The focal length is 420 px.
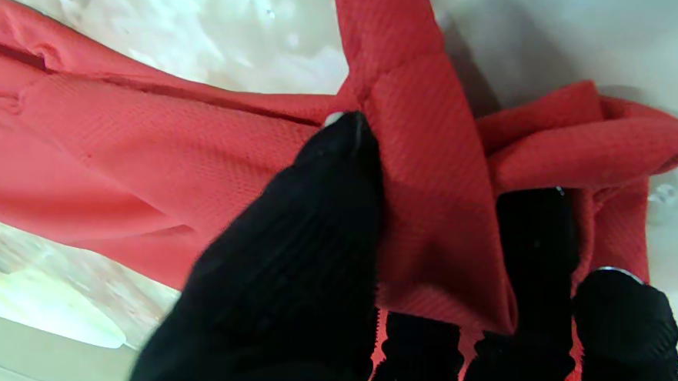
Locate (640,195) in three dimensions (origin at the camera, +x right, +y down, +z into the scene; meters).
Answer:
(0.078, 0.001, 0.102)

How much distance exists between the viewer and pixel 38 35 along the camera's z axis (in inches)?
7.12

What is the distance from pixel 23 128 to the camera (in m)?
0.234

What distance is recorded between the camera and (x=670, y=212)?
103 mm

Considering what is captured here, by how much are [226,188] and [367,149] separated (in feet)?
0.309

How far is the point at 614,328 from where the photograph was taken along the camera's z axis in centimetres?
9.1

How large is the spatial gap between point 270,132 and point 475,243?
0.287 feet

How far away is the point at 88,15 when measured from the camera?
0.165 m

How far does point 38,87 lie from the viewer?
0.192 meters

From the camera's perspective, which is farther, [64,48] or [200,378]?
[64,48]

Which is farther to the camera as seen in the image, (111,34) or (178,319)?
(111,34)

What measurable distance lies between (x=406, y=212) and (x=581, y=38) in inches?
2.18

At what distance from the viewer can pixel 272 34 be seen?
13.0cm

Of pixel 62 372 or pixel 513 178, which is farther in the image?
pixel 62 372

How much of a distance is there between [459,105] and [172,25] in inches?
4.29

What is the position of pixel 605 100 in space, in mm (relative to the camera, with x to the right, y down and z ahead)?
(61, -21, 92)

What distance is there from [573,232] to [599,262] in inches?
0.81

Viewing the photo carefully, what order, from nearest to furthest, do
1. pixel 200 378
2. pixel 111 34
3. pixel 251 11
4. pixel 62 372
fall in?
1. pixel 200 378
2. pixel 251 11
3. pixel 111 34
4. pixel 62 372

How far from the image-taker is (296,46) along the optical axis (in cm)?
12.9

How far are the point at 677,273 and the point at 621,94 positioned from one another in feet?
0.200

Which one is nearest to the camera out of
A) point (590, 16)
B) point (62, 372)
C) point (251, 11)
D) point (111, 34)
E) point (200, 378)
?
point (200, 378)

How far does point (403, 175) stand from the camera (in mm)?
82

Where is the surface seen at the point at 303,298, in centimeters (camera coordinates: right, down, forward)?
(-0.5, 1.6, 6.2)
